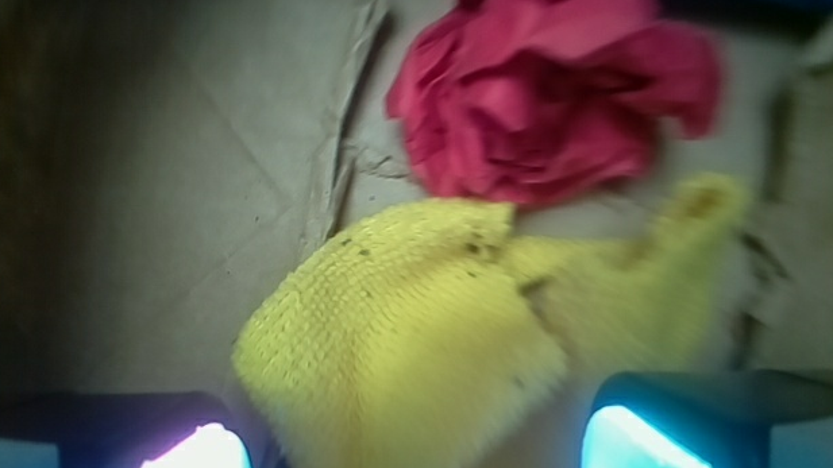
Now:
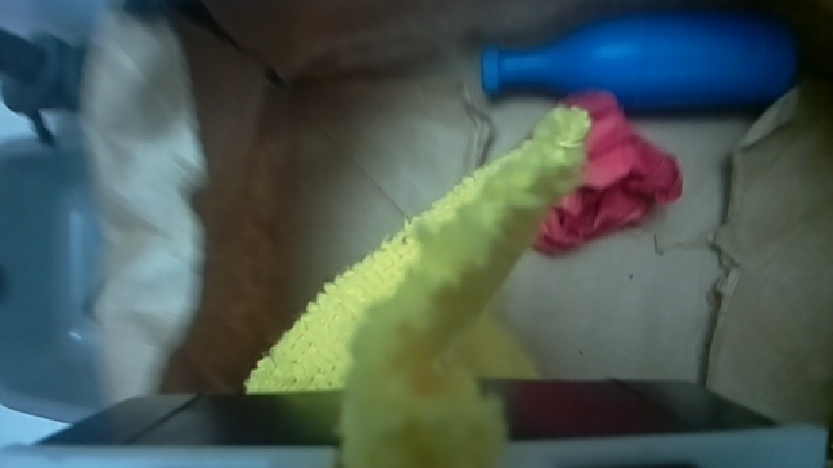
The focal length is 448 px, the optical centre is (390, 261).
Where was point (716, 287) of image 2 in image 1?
[749, 311]
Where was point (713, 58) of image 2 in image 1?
out of view
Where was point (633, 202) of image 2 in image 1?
[626, 140]
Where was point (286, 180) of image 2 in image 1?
[73, 77]
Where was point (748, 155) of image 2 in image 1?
[822, 84]
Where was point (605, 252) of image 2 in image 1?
[565, 233]
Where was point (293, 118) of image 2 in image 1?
out of view
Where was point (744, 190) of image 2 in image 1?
[807, 147]
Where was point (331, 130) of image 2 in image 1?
[146, 0]
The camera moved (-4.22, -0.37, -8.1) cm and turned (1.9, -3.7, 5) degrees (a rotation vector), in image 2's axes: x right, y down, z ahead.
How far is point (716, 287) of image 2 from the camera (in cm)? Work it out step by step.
Match in image 1: (749, 311)
Lens distortion: too large to triangulate
Depth ≈ 17.5 cm
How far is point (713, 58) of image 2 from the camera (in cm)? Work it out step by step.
Match in image 1: out of view, so can't triangulate
Depth ≈ 15.4 cm
